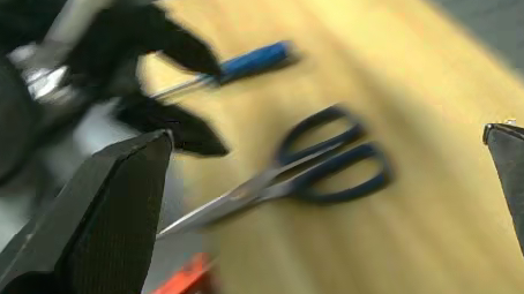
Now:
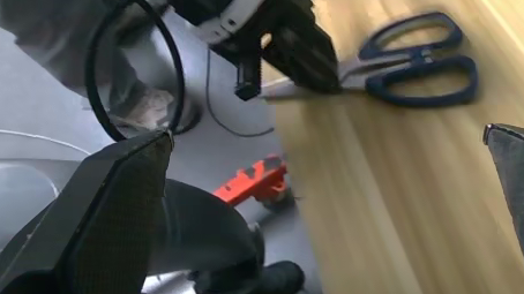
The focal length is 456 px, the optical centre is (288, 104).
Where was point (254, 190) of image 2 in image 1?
[193, 290]
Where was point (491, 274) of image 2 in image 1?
out of view
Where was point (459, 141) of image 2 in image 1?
[379, 227]
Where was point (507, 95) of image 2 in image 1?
[417, 176]
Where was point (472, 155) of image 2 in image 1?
[393, 236]
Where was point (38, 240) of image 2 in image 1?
on the gripper
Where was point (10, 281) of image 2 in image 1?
on the gripper
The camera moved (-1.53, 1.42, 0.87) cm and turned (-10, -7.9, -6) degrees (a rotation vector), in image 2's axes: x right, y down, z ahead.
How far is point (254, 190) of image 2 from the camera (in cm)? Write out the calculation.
Match in image 1: (193, 290)
Lens distortion: small
Corrected for the turn = (193, 290) rotated by (10, 7.9, 6) degrees = (247, 193)
Disparity in x = 247 - 254 = -7 px, too small to triangulate
Depth ~ 85.9 cm
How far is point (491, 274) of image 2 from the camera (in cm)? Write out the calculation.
Match in image 1: out of view, so can't triangulate
Depth ~ 26.1 cm
